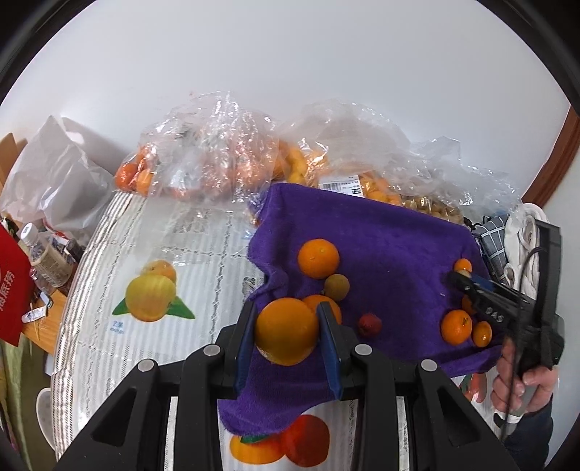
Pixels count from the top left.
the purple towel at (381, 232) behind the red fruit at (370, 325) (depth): 9.2 cm
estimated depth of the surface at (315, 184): 27.1 cm
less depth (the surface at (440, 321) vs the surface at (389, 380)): the surface at (389, 380)
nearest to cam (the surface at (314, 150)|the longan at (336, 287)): the longan at (336, 287)
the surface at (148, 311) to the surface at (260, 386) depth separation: 4.5 cm
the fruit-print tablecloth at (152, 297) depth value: 18.1 cm
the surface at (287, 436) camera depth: 13.5 cm
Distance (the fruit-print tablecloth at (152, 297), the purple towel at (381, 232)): 27.6 cm
